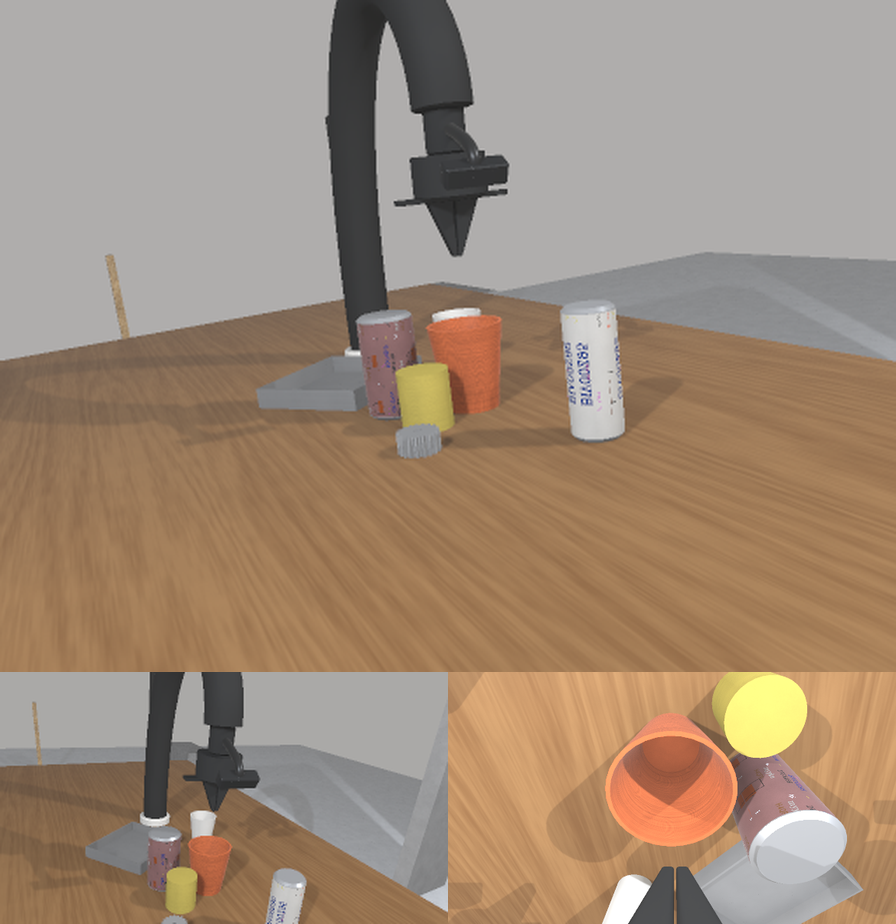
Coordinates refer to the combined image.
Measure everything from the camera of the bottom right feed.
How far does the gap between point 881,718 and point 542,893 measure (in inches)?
17.84

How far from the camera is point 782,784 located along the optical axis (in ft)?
0.658

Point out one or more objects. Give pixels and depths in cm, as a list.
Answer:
- cup [671,784]: 26.4 cm
- tray [767,900]: 38.5 cm
- cylinder [759,711]: 19.0 cm
- can [783,822]: 17.1 cm

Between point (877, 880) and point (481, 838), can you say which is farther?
point (877, 880)

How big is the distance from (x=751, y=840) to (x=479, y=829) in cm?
31.4

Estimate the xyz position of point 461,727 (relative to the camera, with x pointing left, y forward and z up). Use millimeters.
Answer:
(202, 260, 68)

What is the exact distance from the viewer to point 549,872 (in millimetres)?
360

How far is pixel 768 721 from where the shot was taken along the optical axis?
19.4cm

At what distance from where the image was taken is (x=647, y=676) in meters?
0.239

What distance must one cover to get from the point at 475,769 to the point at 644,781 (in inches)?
7.20

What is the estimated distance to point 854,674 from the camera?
0.784ft

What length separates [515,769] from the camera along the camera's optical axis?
283mm

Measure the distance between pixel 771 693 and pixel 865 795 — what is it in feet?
0.660

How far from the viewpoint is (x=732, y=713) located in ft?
0.625

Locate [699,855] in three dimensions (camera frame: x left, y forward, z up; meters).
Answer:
(-0.034, 0.346, -0.073)

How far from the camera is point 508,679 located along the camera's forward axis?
0.239 m
